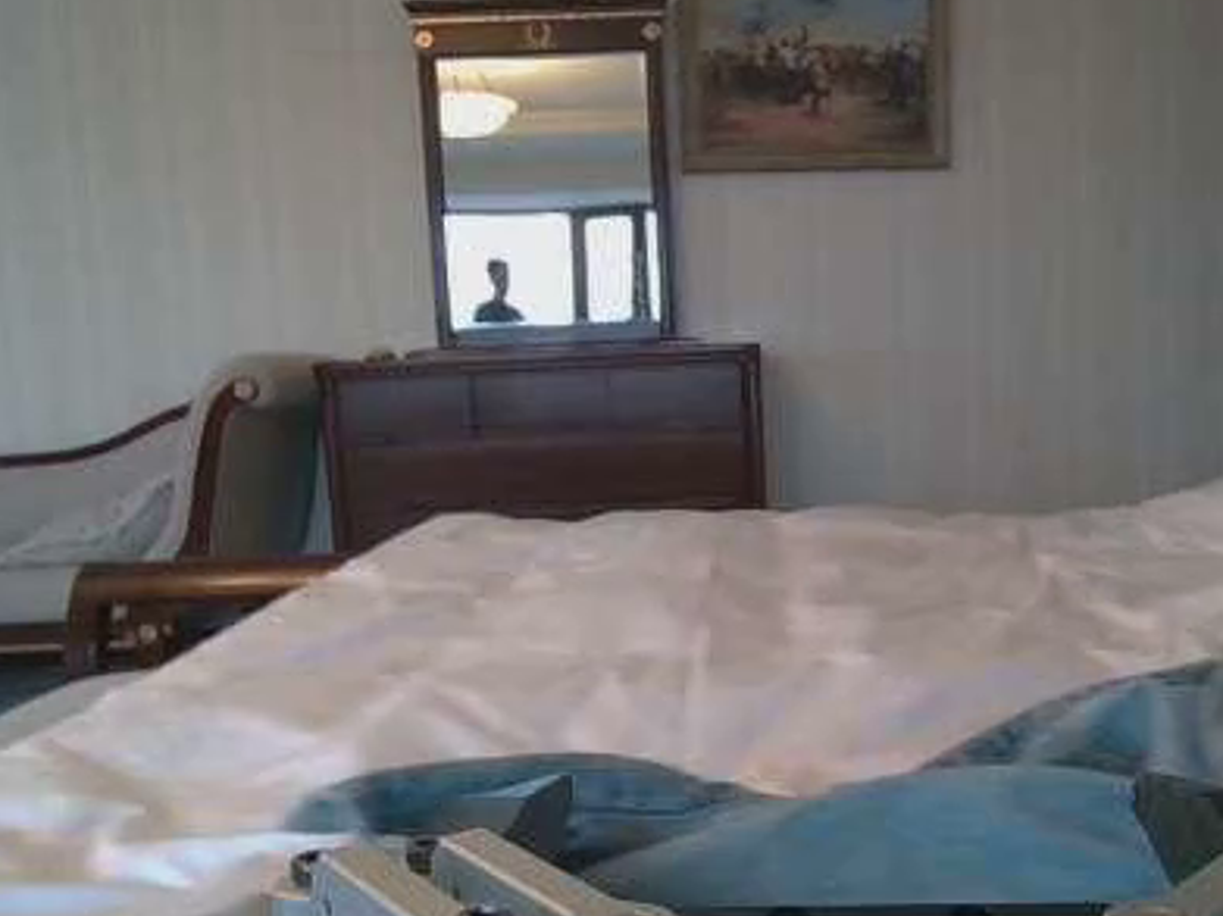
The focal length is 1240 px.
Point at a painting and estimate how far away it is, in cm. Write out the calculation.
Location: (808, 54)
Opposite edges: (684, 66), (944, 62)
Size in the image = √((944 − 684)² + (66 − 62)²) = 260 px
Physical size ≈ 76.8 cm
Distance from the camera = focal length × physical size ÷ size in the image = 1240 × 76.8 ÷ 260 = 366.3 cm
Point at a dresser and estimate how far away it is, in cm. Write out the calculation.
Location: (586, 429)
Opposite edges: (328, 457), (761, 413)
Size in the image = √((761 − 328)² + (457 − 413)²) = 435 px
Physical size ≈ 114.1 cm
Distance from the camera = focal length × physical size ÷ size in the image = 1240 × 114.1 ÷ 435 = 325.3 cm
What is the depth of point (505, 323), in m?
3.65
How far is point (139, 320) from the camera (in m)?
3.62
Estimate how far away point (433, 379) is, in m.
3.22
